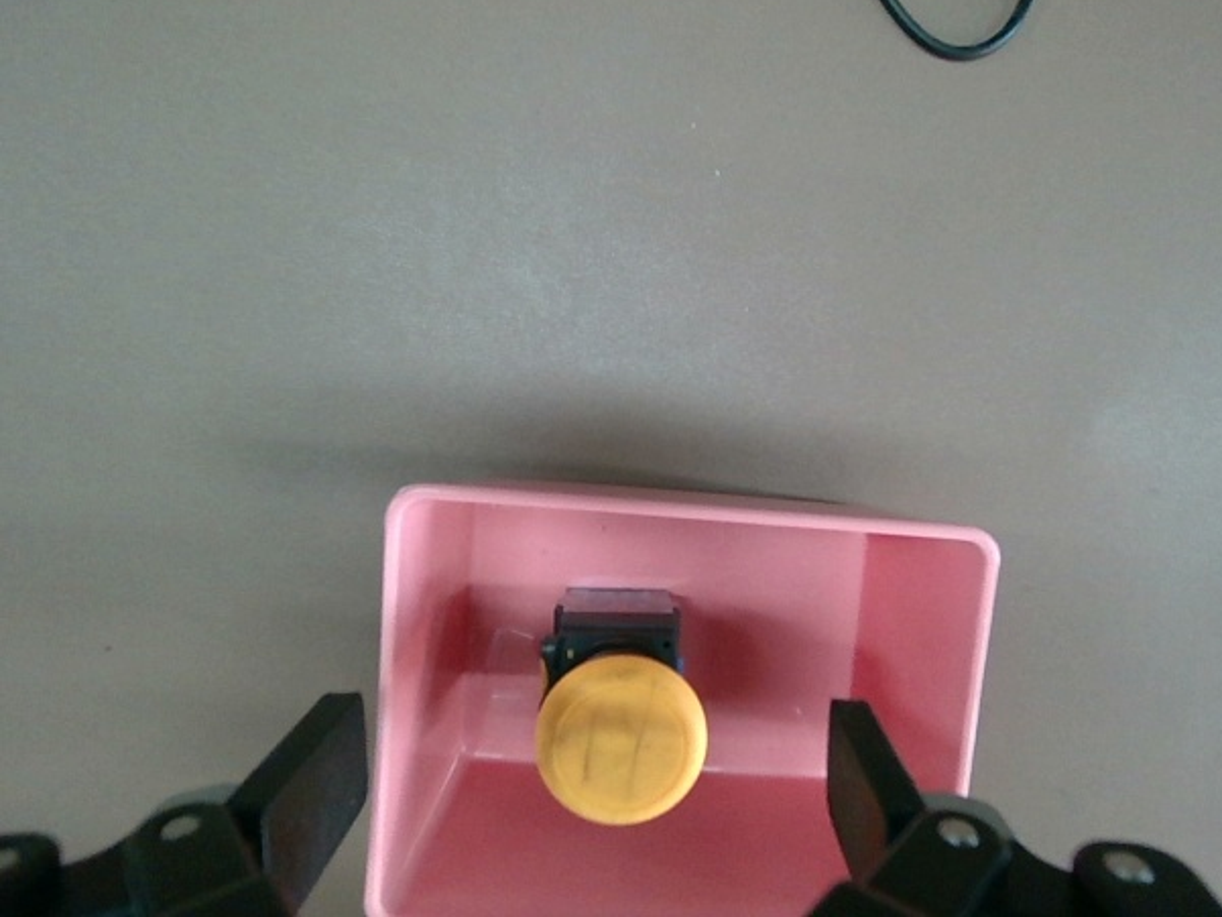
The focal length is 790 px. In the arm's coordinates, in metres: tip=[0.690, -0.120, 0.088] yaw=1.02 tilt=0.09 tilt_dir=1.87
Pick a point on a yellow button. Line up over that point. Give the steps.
Yellow button: pixel (621, 722)
Going straight down, the gripper lands at: (603, 699)
Error right in the image ≈ 0.004 m
Error up in the image ≈ -0.005 m
Image right, in the arm's axes = (cos(yaw), sin(yaw)) = (cos(1.02), sin(1.02)) = (0.523, 0.852)
Image up, in the arm's axes = (-sin(yaw), cos(yaw)) = (-0.852, 0.523)
Move = error right × image right + error up × image up = 0.004 × (0.523, 0.852) + (-0.005) × (-0.852, 0.523) = (0.006, 0.001) m
Goal = tip + move = (0.690, -0.120) + (0.006, 0.001) = (0.696, -0.119) m
Length of the move = √(0.006² + 0.001²) = 0.006 m
Lined up before the move (within 0.02 m)? 0.006 < 0.02, so yes
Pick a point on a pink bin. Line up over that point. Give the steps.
Pink bin: pixel (816, 602)
Going straight down, the gripper lands at: (603, 699)
Error right in the image ≈ 0.070 m
Error up in the image ≈ -0.001 m
Image right, in the arm's axes = (cos(yaw), sin(yaw)) = (cos(1.02), sin(1.02)) = (0.523, 0.852)
Image up, in the arm's axes = (-sin(yaw), cos(yaw)) = (-0.852, 0.523)
Move = error right × image right + error up × image up = 0.070 × (0.523, 0.852) + (-0.001) × (-0.852, 0.523) = (0.037, 0.059) m
Goal = tip + move = (0.690, -0.120) + (0.037, 0.059) = (0.727, -0.061) m
Length of the move = √(0.037² + 0.059²) = 0.070 m
Lined up before the move (within 0.02 m)? 0.070 ≥ 0.02, so no
